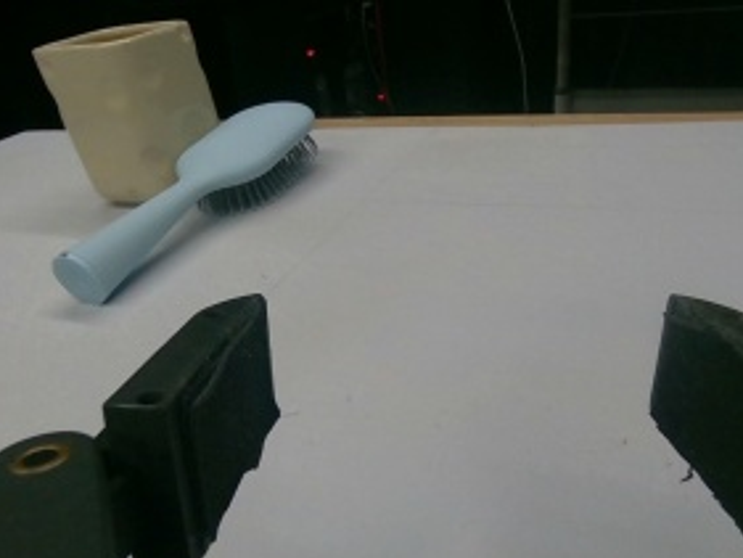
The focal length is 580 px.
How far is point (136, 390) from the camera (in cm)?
7.0
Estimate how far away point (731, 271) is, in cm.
24.9
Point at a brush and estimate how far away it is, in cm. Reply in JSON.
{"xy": [241, 165], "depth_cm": 35.8}
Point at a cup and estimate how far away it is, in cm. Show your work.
Pixel: (122, 75)
Edge pixels: (69, 131), (207, 85)
Span in the image = √((207 − 69)² + (131 − 85)²) = 145 px
True span ≈ 9.5 cm
Depth = focal length × true span / span in the image = 580 × 9.5 / 145 = 38.0 cm
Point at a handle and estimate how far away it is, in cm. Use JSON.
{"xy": [93, 268], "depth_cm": 28.4}
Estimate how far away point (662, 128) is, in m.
0.407
